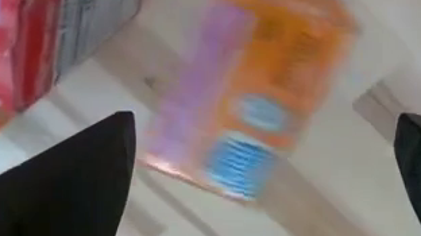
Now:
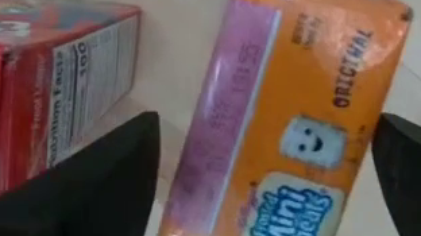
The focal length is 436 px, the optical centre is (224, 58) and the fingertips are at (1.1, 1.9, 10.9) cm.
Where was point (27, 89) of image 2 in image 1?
[39, 25]
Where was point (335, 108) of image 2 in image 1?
[284, 93]
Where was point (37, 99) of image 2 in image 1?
[46, 33]
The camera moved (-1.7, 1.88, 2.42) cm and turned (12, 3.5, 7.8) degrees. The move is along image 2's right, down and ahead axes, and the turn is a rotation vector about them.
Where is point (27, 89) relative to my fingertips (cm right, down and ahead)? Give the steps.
In image 1: (39, 25)
Lens distortion: small
Without the rotation = (39, 25) rotated by (-12, -3.5, -7.8) degrees = (8, 145)
Shift in y = 145 - 89 = 56 px
Pixels from centre = 145 - 58 = 87 px
Depth = (focal length * move down - pixels from centre * move ahead) / shift = (436 * 1.88 - 87 * 2.42) / 56 = (819.68 - 210.54) / 56 = 609.14 / 56 = 10.9 cm
Right of the camera = (x - centre x) * depth / focal length = (27 - 224) * 10.9 / 436 = -4.9 cm
Down from the camera = (y - centre y) * depth / focal length = (89 - 58) * 10.9 / 436 = 0.8 cm
Offset = (right, down, depth) - fingertips = (-4.9, 0.8, 10.9) - (1.1, 1.9, 10.9) = (-6.0, -1.1, 0.0) cm
Between the fingers? no
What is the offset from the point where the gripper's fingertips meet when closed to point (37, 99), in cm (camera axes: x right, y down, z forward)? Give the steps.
In image 1: (46, 33)
Lens distortion: small
Without the rotation = (46, 33) rotated by (-12, -3.5, -7.8) degrees = (15, 153)
Shift in y = 153 - 99 = 54 px
Pixels from centre = 153 - 58 = 95 px
Depth = (focal length * move down - pixels from centre * move ahead) / shift = (436 * 1.88 - 95 * 2.42) / 54 = (819.68 - 229.9) / 54 = 589.78 / 54 = 10.9 cm
Right of the camera = (x - centre x) * depth / focal length = (37 - 224) * 10.9 / 436 = -4.7 cm
Down from the camera = (y - centre y) * depth / focal length = (99 - 58) * 10.9 / 436 = 1.0 cm
Offset = (right, down, depth) - fingertips = (-4.7, 1.0, 10.9) - (1.1, 1.9, 10.9) = (-5.8, -0.9, 0.0) cm
Between the fingers? no
